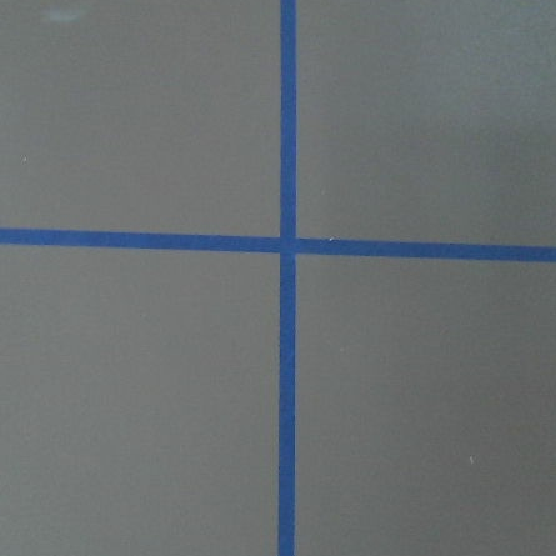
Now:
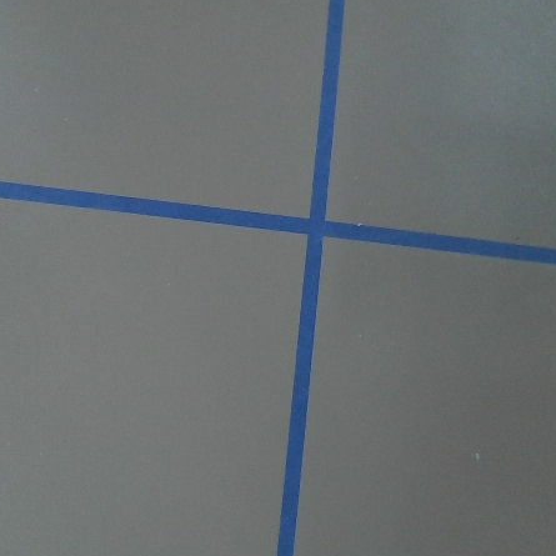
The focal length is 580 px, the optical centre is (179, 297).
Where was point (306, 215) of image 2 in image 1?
[276, 234]
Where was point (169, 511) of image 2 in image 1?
[163, 548]
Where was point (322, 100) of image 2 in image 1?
[283, 118]
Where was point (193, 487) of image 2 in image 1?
[185, 522]
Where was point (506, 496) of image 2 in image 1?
[504, 502]
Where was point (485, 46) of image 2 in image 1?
[442, 49]
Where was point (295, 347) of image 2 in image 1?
[277, 370]
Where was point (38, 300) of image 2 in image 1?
[12, 345]
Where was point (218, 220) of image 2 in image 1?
[187, 248]
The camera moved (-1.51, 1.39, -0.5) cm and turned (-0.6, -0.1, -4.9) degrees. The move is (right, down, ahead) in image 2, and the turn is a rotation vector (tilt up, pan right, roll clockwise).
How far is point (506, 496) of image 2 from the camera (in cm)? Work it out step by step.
Match in image 1: (504, 502)
Lens distortion: small
Corrected for the turn = (504, 502) rotated by (0.6, 0.1, 4.9) degrees = (486, 522)
Disparity in y = 522 − 496 = 26 px
Pixels from centre = 522 − 297 = 225 px
Depth = (focal length × move down − pixels from centre × move ahead) ÷ disparity = (580 × 1.39 − 225 × (-0.5)) ÷ 26 = (806.2 − (-112.5)) ÷ 26 = 918.7 ÷ 26 = 35.3 cm
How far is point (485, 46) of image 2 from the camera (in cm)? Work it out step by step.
Match in image 1: (442, 49)
Lens distortion: small
Corrected for the turn = (442, 49) rotated by (0.6, 0.1, 4.9) degrees = (465, 65)
Disparity in x = 465 − 485 = -20 px
Pixels from centre = 465 − 179 = 286 px
Depth = (focal length × move right − pixels from centre × move ahead) ÷ disparity = (580 × (-1.51) − 286 × (-0.5)) ÷ (-20) = (-875.8 − (-143)) ÷ (-20) = -732.8 ÷ (-20) = 36.6 cm
